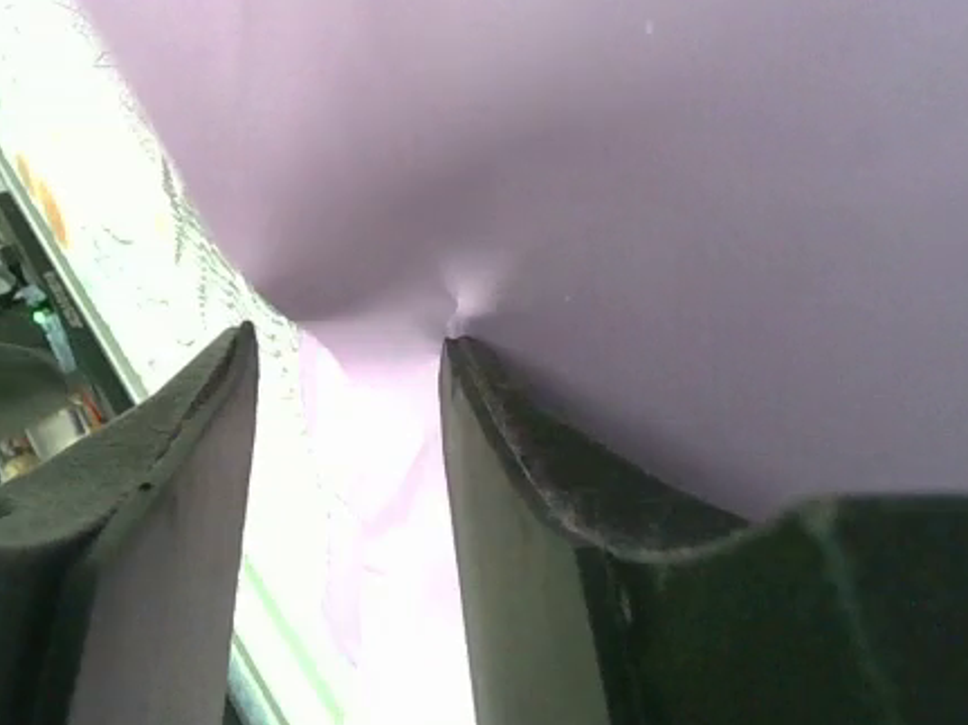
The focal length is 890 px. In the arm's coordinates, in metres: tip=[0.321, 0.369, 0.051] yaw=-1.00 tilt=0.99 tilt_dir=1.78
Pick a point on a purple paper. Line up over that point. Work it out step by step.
Purple paper: pixel (618, 43)
Where the gripper would land: (462, 299)
Offset right in the image: about 0.027 m
Offset up in the image: about 0.056 m
Image right, in the arm's axes = (cos(yaw), sin(yaw)) = (cos(-1.00), sin(-1.00)) = (0.540, -0.841)
Image up, in the arm's axes = (-sin(yaw), cos(yaw)) = (0.841, 0.540)
Move = offset right * image right + offset up * image up = 0.027 * (0.540, -0.841) + 0.056 * (0.841, 0.540) = (0.062, 0.008) m
Target = tip + move = (0.321, 0.369) + (0.062, 0.008) = (0.383, 0.377) m
Distance to move = sqrt(0.062^2 + 0.008^2) = 0.063 m
Lined up already (within 0.02 m)? 0.063 >= 0.02, so no
